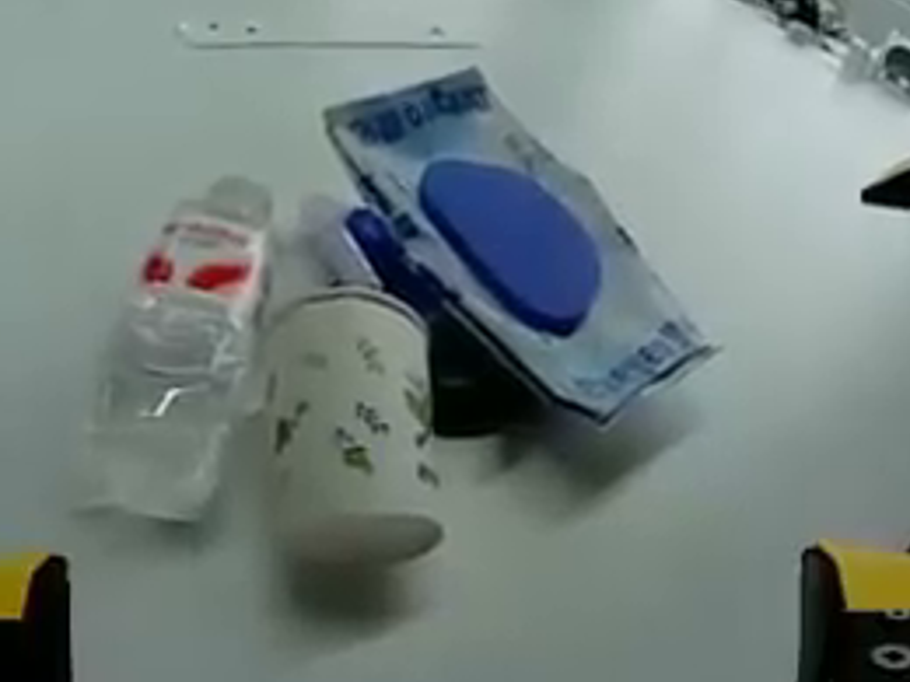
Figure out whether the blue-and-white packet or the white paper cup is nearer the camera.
white paper cup
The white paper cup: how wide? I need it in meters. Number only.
0.055
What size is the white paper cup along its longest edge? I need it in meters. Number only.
0.093
